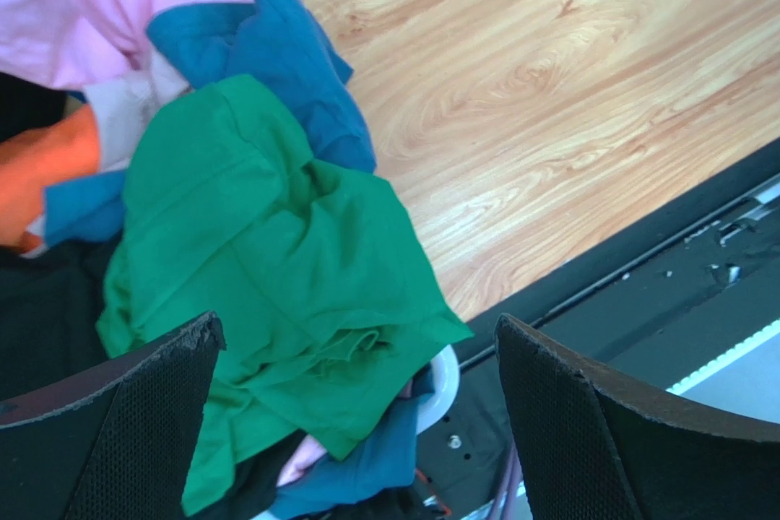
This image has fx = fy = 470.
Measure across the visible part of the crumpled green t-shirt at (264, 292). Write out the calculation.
Actual span ≈ 22.1 cm
Edge pixels: (172, 102), (345, 458)
Apparent span = √((345 - 172)² + (458 - 102)²) = 396 px
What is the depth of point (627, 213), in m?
0.437
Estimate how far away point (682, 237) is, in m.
0.447
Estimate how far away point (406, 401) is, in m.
0.300
